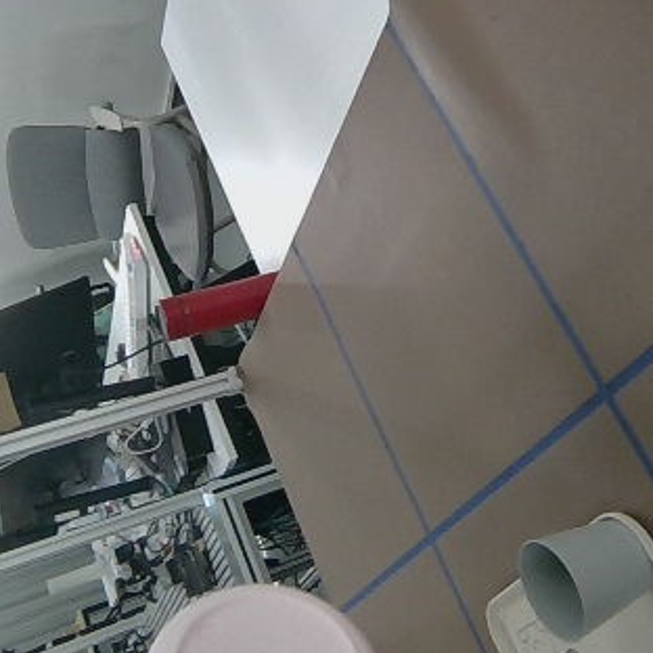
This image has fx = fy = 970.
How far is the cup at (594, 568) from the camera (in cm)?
74.1
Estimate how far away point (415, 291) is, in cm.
98.4
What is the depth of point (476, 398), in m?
0.925
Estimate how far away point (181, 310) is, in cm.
143.1
